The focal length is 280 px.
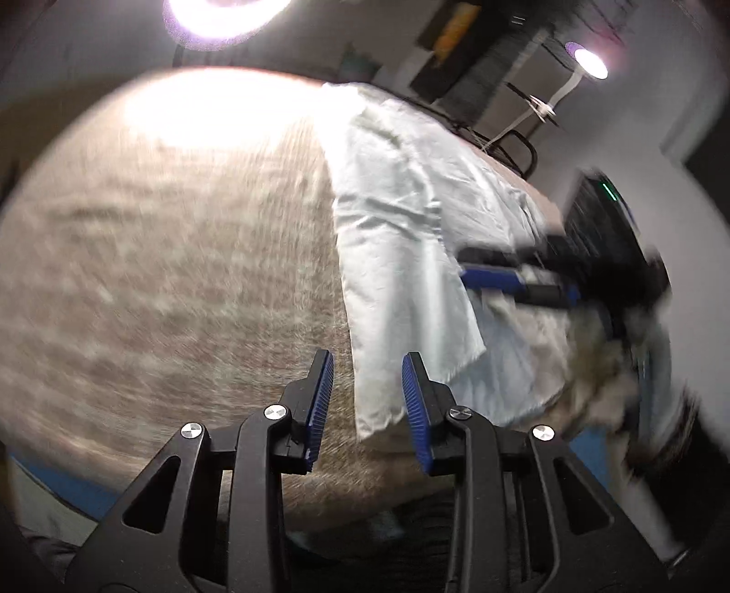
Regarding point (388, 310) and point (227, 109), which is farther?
point (227, 109)

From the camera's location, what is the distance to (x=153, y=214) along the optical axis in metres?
0.181

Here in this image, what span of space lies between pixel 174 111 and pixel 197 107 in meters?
0.036

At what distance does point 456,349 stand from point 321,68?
1162mm

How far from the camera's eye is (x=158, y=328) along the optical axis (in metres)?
0.143

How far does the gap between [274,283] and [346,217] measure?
0.091m

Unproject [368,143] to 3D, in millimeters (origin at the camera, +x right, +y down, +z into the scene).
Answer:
(5, -193, 331)

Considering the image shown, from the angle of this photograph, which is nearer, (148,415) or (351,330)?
(148,415)

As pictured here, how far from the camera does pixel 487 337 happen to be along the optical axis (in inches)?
8.76

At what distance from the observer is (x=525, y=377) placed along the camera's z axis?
0.216m

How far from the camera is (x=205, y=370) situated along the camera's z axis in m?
0.141

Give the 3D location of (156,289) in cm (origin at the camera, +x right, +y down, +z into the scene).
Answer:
(-14.4, -0.1, 15.5)

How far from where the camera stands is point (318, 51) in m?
0.791

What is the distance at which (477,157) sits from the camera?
523mm

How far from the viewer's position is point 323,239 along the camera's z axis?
224 millimetres

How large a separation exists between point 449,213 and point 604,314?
20.8cm

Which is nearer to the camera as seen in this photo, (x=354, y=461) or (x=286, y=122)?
(x=354, y=461)

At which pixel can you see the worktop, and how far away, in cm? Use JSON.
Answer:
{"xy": [182, 274], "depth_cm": 16.8}
